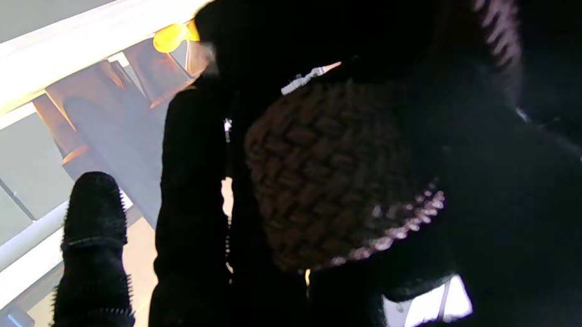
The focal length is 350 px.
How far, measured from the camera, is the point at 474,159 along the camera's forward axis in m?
0.07

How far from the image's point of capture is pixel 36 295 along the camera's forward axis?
0.29 metres

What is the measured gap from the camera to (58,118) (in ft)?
1.06

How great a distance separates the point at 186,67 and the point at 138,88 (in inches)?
2.90

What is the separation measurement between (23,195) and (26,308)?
0.340 feet

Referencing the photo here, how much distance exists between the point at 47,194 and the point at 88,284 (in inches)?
10.53

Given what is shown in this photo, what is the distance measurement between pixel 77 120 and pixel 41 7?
0.389 feet

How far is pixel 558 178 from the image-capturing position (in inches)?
2.27

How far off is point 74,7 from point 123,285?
1.179ft

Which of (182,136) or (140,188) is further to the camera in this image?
(140,188)

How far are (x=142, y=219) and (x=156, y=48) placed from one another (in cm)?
20.8

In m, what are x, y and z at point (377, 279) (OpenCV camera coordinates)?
(0.027, 0.037, 0.114)

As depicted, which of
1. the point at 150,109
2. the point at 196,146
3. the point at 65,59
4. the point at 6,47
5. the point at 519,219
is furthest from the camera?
the point at 150,109

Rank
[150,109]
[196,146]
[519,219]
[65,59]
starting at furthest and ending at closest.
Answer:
[150,109], [65,59], [196,146], [519,219]

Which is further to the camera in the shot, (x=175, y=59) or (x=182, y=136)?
(x=175, y=59)

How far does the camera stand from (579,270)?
50mm

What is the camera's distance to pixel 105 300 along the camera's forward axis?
0.335 feet

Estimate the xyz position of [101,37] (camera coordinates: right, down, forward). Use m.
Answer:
(-0.210, -0.139, 0.362)

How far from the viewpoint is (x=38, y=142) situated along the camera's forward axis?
309 millimetres

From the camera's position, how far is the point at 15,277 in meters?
0.28

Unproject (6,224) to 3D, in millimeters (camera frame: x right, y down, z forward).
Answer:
(-258, 56, 282)

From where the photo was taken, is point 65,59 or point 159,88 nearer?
point 65,59

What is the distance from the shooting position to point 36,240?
29.6 cm
